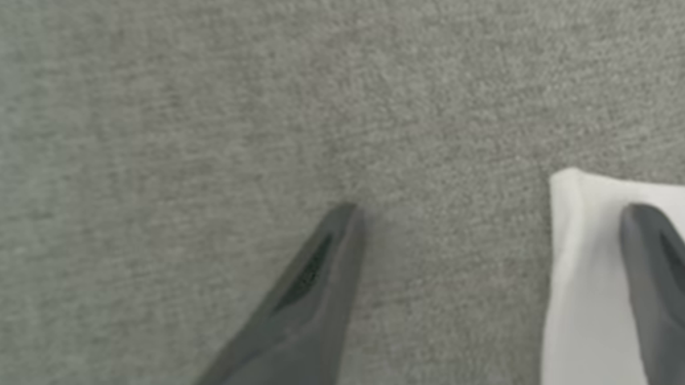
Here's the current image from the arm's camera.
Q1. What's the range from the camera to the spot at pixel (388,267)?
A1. ~11.8 centimetres

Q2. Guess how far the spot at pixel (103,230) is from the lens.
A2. ~12.3 centimetres

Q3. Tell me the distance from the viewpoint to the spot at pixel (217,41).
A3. ~12.0 centimetres

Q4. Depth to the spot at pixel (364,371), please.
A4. ~11.9 centimetres

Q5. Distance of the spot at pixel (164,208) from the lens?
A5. ~12.2 centimetres

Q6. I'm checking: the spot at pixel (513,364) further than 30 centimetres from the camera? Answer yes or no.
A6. No

